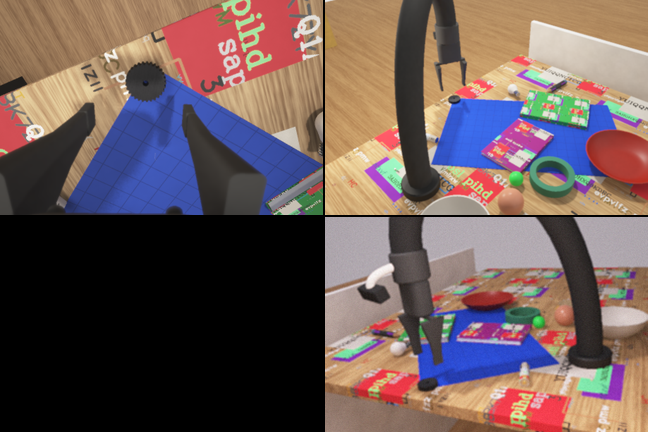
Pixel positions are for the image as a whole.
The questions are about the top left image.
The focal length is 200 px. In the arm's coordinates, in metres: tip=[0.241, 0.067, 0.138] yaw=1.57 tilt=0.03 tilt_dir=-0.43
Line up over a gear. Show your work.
Gear: at (145, 88)
Spot straight below the gripper: (143, 91)
Error right in the image ≈ 0.003 m
Error up in the image ≈ 0.004 m
Image right, in the arm's axes = (cos(yaw), sin(yaw)) = (cos(1.57), sin(1.57)) = (0.001, 1.000)
Image up, in the arm's axes = (-sin(yaw), cos(yaw)) = (-1.000, 0.001)
Move = error right × image right + error up × image up = 0.003 × (0.001, 1.000) + 0.004 × (-1.000, 0.001) = (-0.004, 0.003) m
New position = tip + move = (0.241, 0.067) + (-0.004, 0.003) = (0.237, 0.070) m
Length of the move = √((-0.004)² + 0.003²) = 0.005 m
Already lined up (within 0.02 m)? 0.005 < 0.02, so yes
